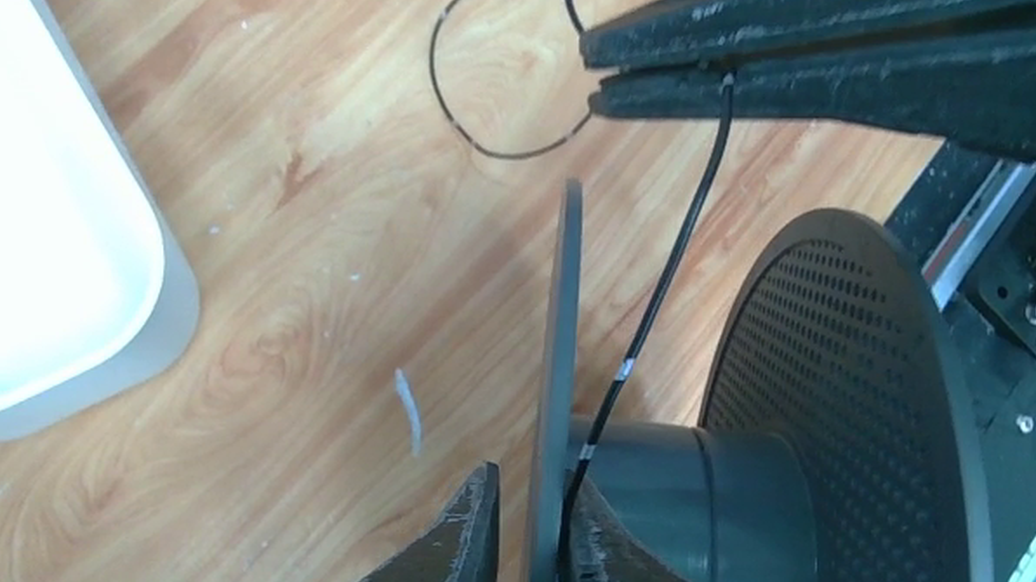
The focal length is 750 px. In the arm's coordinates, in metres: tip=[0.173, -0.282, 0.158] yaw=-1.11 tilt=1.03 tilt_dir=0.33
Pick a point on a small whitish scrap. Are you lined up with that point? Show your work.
Small whitish scrap: pixel (400, 381)
Going straight down, the gripper lands at: (442, 487)
Offset right in the picture ≈ -0.018 m
Offset up in the picture ≈ 0.041 m
Picture right, in the arm's axes = (cos(yaw), sin(yaw)) = (cos(-1.11), sin(-1.11)) = (0.445, -0.896)
Picture up, in the arm's axes = (-sin(yaw), cos(yaw)) = (0.896, 0.445)
Move = offset right * picture right + offset up * picture up = -0.018 * (0.445, -0.896) + 0.041 * (0.896, 0.445) = (0.029, 0.034) m
New position = tip + move = (0.173, -0.282) + (0.029, 0.034) = (0.202, -0.248) m
Distance to move = sqrt(0.029^2 + 0.034^2) = 0.045 m
Lined up (within 0.02 m)? 0.045 >= 0.02, so no
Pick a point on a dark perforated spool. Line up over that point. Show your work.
Dark perforated spool: pixel (836, 374)
Going straight down, the gripper lands at: (442, 487)
Offset right in the picture ≈ 0.057 m
Offset up in the picture ≈ 0.022 m
Picture right, in the arm's axes = (cos(yaw), sin(yaw)) = (cos(-1.11), sin(-1.11)) = (0.445, -0.896)
Picture up, in the arm's axes = (-sin(yaw), cos(yaw)) = (0.896, 0.445)
Move = offset right * picture right + offset up * picture up = 0.057 * (0.445, -0.896) + 0.022 * (0.896, 0.445) = (0.045, -0.041) m
New position = tip + move = (0.173, -0.282) + (0.045, -0.041) = (0.218, -0.323) m
Distance to move = sqrt(0.045^2 + (-0.041)^2) = 0.061 m
Lined up to begin with (within 0.02 m)? 0.061 >= 0.02, so no
